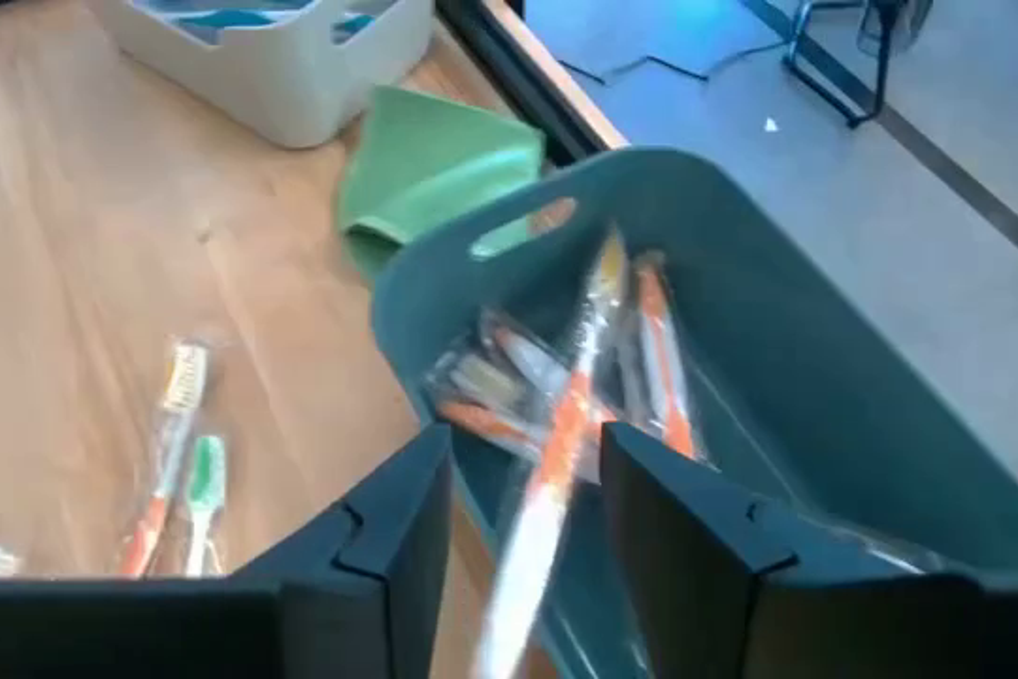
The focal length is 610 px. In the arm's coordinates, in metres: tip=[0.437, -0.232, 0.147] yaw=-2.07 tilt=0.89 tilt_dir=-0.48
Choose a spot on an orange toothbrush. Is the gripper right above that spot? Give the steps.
Orange toothbrush: at (551, 470)
Going straight down, the gripper lands at: (518, 547)
Gap right in the picture ≈ 0.012 m
Gap up in the picture ≈ 0.026 m
Picture right, in the arm's axes = (cos(yaw), sin(yaw)) = (cos(-2.07), sin(-2.07)) = (-0.479, -0.878)
Picture up, in the arm's axes = (-sin(yaw), cos(yaw)) = (0.878, -0.479)
Move = gap right · picture right + gap up · picture up = 0.012 · (-0.479, -0.878) + 0.026 · (0.878, -0.479) = (0.017, -0.023) m
Goal = tip + move = (0.437, -0.232) + (0.017, -0.023) = (0.454, -0.255) m
Length of the move = √(0.017² + (-0.023)²) = 0.029 m
Lined up (within 0.02 m)? 0.029 ≥ 0.02, so no
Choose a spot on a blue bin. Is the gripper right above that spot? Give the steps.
Blue bin: at (843, 378)
Going straight down, the gripper lands at: (518, 547)
Gap right in the picture ≈ 0.115 m
Gap up in the picture ≈ 0.056 m
Picture right, in the arm's axes = (cos(yaw), sin(yaw)) = (cos(-2.07), sin(-2.07)) = (-0.479, -0.878)
Picture up, in the arm's axes = (-sin(yaw), cos(yaw)) = (0.878, -0.479)
Move = gap right · picture right + gap up · picture up = 0.115 · (-0.479, -0.878) + 0.056 · (0.878, -0.479) = (-0.006, -0.128) m
Goal = tip + move = (0.437, -0.232) + (-0.006, -0.128) = (0.431, -0.360) m
Length of the move = √((-0.006)² + (-0.128)²) = 0.128 m
Lined up (within 0.02 m)? 0.128 ≥ 0.02, so no
